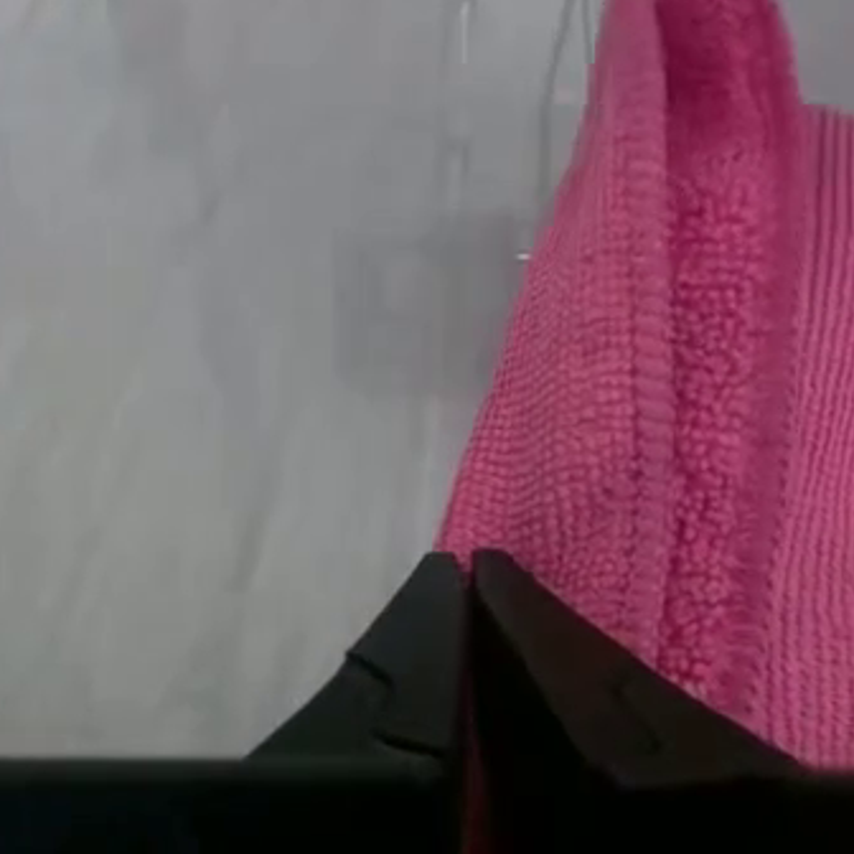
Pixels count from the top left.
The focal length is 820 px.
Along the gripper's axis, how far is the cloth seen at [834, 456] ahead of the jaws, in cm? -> 2.2
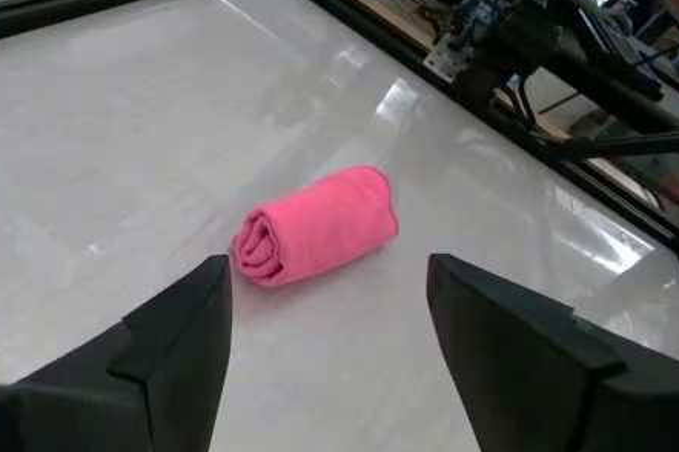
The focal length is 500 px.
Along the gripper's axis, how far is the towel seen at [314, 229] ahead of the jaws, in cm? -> 20.9
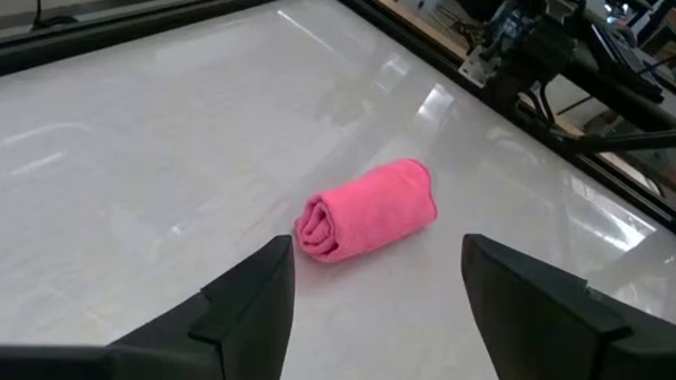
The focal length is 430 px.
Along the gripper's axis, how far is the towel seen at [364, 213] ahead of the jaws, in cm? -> 20.9
